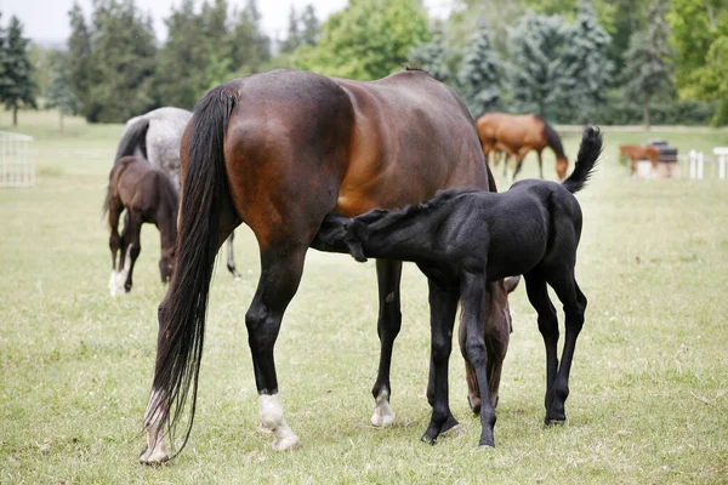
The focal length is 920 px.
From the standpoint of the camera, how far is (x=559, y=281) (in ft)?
18.6

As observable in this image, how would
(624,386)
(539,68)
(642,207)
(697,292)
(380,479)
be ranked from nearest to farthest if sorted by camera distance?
(380,479)
(624,386)
(697,292)
(642,207)
(539,68)

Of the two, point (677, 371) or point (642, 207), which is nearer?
point (677, 371)

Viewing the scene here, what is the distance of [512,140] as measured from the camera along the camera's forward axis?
1145 inches

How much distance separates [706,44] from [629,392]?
45.0 metres

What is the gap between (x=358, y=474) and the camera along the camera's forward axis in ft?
15.2

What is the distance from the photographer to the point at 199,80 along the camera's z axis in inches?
2771

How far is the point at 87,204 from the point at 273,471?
1991 centimetres

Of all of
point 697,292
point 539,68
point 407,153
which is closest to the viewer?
point 407,153

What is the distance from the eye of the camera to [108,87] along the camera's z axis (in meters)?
69.1

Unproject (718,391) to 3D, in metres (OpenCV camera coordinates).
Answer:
(2.40, 1.00, 6.20)

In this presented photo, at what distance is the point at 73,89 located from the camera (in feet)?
244

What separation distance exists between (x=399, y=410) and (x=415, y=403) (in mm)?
222

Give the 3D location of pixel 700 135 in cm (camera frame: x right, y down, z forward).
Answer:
(1835, -585, 4994)

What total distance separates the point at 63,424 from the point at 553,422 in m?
3.06

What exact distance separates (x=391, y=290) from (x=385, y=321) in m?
0.21

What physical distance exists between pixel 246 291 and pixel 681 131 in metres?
46.8

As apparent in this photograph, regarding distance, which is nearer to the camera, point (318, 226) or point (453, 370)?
point (318, 226)

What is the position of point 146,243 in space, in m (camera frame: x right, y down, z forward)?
(-3.99, 0.01, 16.78)

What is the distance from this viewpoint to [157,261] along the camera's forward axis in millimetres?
14219

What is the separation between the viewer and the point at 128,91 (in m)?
70.0

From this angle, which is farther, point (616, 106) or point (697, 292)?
point (616, 106)

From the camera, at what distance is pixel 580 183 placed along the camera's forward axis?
19.8 ft
